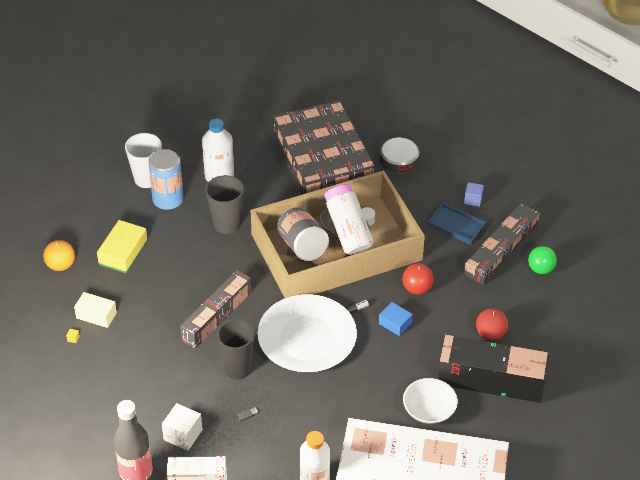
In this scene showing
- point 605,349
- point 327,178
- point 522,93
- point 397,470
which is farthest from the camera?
point 522,93

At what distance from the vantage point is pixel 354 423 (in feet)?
8.98

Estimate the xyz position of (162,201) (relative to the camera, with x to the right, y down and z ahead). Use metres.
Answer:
(-0.332, -0.081, 3.142)

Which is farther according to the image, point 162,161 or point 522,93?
point 522,93

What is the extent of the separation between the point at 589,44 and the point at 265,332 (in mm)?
1085

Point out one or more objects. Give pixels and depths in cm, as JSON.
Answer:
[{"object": "jar", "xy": [348, 219], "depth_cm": 297.9}, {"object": "bottle", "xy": [132, 445], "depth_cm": 258.1}]

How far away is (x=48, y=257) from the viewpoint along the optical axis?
3011 millimetres

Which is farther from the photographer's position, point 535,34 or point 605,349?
point 535,34

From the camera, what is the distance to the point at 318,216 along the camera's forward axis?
3.15 metres

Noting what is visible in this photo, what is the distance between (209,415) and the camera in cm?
280.9

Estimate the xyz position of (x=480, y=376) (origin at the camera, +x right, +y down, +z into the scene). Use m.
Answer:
(0.302, 0.257, 2.812)

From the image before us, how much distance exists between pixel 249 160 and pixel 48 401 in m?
0.74

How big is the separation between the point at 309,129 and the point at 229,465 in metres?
0.84

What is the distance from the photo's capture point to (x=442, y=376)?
2838mm

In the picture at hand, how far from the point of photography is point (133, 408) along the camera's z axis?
253.7 cm

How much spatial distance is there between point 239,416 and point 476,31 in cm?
124.1

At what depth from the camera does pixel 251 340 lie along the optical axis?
279.0cm

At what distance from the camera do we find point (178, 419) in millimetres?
2739
